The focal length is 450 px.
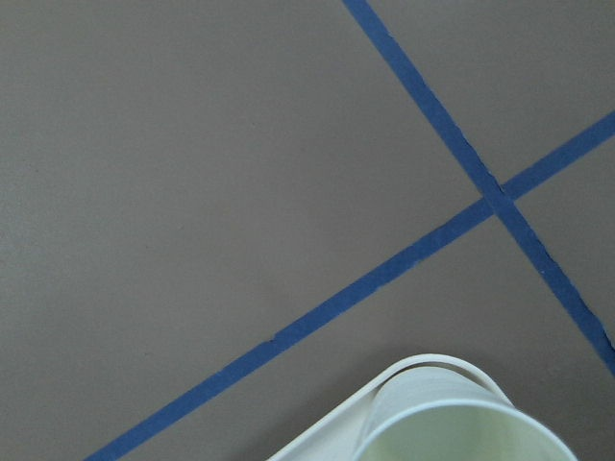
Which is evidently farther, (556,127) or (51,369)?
(51,369)

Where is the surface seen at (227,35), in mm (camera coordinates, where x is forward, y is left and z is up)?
(242, 44, 107)

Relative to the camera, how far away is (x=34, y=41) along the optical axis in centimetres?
25.8

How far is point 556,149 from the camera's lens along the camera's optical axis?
21.5cm

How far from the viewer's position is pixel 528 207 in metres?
0.216

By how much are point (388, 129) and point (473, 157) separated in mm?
44

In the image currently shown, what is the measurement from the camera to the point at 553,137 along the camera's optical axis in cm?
21.6

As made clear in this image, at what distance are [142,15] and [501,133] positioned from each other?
203mm

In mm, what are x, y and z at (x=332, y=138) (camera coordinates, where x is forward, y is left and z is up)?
(231, -12, 49)

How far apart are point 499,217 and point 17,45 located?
0.285m

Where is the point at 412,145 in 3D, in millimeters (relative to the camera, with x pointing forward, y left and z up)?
(225, -53, 44)

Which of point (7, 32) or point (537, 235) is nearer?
point (537, 235)

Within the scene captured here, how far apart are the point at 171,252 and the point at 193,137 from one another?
63 millimetres

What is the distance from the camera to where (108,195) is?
0.812ft

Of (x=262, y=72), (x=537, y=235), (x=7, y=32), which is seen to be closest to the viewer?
(x=537, y=235)

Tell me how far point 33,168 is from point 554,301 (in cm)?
28.6

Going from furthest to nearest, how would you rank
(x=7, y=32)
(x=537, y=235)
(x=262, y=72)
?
(x=7, y=32), (x=262, y=72), (x=537, y=235)

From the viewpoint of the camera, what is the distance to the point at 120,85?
249mm

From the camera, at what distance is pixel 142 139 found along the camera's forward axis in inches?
9.68

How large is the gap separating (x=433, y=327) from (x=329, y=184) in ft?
0.289

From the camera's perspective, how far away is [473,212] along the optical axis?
21.9 cm

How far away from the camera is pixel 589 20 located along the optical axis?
21.6cm

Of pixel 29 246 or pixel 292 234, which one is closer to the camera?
pixel 292 234
